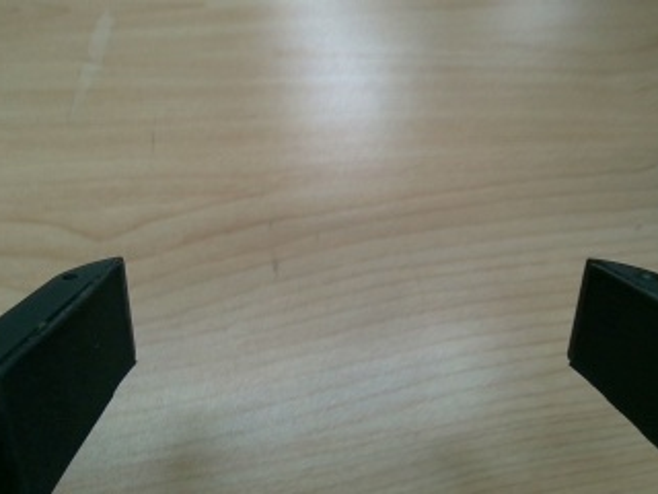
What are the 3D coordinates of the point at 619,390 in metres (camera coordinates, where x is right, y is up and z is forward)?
(0.049, -0.024, 0.077)

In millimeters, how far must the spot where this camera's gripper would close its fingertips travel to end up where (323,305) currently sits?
30

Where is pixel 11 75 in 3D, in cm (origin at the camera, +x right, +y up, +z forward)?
(-14.6, 7.9, 19.7)

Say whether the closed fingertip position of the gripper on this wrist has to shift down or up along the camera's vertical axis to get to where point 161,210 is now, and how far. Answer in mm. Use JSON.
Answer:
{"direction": "up", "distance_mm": 20}

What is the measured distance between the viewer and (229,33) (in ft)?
0.75

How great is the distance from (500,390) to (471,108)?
0.13 metres

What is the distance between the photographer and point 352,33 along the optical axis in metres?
0.23

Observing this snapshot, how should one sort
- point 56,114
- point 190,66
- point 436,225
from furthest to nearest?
point 190,66, point 56,114, point 436,225

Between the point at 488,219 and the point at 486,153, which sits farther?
the point at 486,153

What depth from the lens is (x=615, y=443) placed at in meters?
0.12

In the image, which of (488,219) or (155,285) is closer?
(155,285)

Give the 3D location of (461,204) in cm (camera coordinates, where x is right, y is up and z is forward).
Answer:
(5.0, 1.6, 17.0)

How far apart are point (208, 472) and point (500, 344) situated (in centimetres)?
9.1

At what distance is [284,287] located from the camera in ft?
0.47

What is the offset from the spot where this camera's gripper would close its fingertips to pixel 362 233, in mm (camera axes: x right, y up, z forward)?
(7, 12, 44)

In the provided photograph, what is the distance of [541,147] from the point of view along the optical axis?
0.631 ft

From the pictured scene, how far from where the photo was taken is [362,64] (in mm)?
219

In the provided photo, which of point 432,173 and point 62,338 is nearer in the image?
point 62,338

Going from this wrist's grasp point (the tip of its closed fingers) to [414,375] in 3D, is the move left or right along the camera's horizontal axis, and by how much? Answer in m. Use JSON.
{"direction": "right", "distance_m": 0.020}

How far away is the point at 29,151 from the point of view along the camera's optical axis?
0.17 meters

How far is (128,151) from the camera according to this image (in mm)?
174

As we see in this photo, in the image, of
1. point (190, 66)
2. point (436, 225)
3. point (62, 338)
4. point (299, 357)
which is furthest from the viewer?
point (190, 66)

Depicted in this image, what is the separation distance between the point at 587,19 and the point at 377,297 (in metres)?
0.23

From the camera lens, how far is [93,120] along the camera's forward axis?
0.18 meters

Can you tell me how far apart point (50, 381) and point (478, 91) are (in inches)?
8.20

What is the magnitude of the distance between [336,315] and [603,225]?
0.11 metres

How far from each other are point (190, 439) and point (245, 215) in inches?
3.00
